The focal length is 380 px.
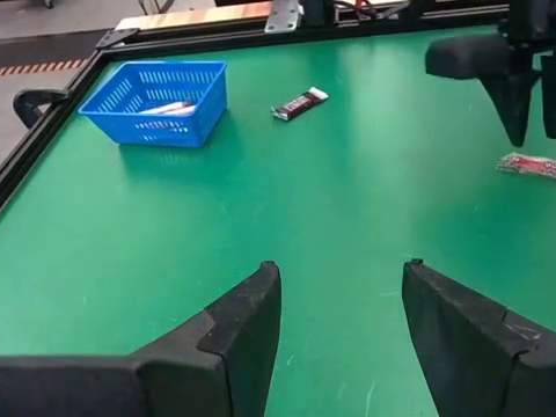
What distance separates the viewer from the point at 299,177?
391mm

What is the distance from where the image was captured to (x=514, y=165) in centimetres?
34.5

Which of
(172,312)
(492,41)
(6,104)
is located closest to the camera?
(492,41)

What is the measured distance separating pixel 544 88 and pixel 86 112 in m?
0.465

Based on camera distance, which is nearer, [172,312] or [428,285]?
[428,285]

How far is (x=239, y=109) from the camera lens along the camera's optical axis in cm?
49.2

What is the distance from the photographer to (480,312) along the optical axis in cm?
7.0

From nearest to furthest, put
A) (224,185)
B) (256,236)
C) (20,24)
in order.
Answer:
(256,236), (224,185), (20,24)

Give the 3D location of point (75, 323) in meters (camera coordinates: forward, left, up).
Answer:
(0.328, 0.169, -0.097)

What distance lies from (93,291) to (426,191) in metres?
0.319

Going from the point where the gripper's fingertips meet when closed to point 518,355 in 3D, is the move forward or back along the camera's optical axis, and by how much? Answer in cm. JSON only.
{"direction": "back", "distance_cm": 5.3}

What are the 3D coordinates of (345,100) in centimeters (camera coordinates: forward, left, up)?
(46.5, -8.5, 13.5)

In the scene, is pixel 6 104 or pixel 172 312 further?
pixel 6 104

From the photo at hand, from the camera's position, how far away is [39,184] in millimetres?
463

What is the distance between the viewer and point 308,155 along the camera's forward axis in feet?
1.349

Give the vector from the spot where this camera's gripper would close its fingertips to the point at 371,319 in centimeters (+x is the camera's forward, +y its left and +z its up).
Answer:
(17.0, -5.1, -6.3)

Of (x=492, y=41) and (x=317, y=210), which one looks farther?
(x=317, y=210)

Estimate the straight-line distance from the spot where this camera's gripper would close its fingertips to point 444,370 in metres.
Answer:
0.038

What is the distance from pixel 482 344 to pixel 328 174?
1.082 ft

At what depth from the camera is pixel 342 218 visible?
1.134 ft

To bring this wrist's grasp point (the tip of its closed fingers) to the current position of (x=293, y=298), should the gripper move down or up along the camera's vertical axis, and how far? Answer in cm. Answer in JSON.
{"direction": "down", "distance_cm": 5.2}

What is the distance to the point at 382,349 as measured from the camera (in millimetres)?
262

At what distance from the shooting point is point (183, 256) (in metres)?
0.352

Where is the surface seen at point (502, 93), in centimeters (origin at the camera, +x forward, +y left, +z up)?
(28.5, -17.9, 9.2)

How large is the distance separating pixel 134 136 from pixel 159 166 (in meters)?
0.052

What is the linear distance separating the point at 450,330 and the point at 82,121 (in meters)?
0.573

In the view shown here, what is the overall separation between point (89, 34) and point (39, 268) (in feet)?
10.678
